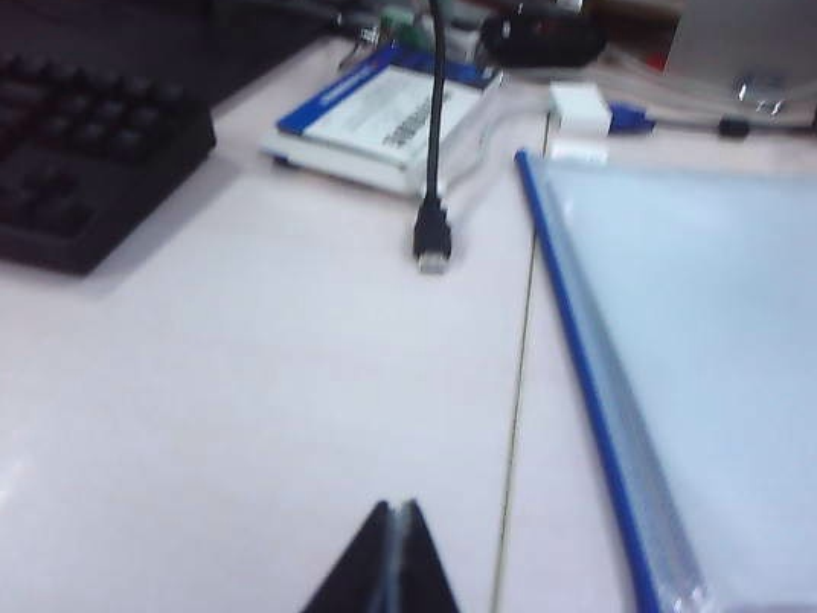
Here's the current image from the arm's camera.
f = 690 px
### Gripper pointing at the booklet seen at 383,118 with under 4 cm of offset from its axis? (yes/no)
no

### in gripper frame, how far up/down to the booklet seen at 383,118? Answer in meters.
down by 0.062 m

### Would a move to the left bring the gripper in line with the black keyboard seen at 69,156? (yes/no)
yes

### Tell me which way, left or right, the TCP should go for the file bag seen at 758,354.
right

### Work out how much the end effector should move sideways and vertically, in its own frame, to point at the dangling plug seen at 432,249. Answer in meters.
left by 0.010 m and down by 0.094 m

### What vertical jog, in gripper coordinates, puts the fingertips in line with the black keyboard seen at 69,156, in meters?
down by 0.048 m

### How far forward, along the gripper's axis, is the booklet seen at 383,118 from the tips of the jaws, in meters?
around 0.363 m

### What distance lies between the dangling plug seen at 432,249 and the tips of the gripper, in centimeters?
around 26.5 cm

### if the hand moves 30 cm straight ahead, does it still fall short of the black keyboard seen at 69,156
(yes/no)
no

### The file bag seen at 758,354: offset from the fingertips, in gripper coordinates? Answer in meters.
right by 0.151 m, down by 0.130 m and forward by 0.208 m

